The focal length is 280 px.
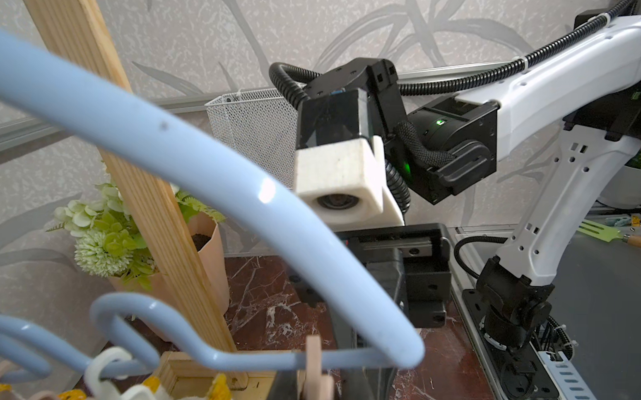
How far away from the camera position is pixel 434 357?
0.459 metres

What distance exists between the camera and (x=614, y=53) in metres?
0.260

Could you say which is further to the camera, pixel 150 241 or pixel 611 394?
pixel 611 394

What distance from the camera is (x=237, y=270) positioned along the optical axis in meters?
0.700

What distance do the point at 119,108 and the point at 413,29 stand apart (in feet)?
2.076

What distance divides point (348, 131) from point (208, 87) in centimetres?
61.9

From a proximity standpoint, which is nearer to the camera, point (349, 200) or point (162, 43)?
point (349, 200)

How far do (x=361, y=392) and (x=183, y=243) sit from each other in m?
0.297

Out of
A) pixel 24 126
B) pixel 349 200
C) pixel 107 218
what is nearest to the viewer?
pixel 349 200

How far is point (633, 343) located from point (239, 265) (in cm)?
77.7

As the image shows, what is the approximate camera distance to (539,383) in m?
0.398

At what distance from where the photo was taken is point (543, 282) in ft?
1.244

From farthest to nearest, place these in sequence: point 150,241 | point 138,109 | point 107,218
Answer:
point 107,218
point 150,241
point 138,109

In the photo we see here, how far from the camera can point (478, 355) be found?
454 mm

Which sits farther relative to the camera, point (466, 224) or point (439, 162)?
point (466, 224)

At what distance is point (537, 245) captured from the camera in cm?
37.1

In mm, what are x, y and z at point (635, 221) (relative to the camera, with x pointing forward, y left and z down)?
(687, -787, 52)

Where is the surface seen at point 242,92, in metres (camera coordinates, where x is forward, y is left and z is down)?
(0.602, 0.165, -0.210)

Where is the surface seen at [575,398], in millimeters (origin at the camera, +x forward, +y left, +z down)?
(384, -368, 269)

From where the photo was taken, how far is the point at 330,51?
586 mm

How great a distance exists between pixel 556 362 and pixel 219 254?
59.6 cm

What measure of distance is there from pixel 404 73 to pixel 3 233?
74.9cm

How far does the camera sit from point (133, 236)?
0.375 m
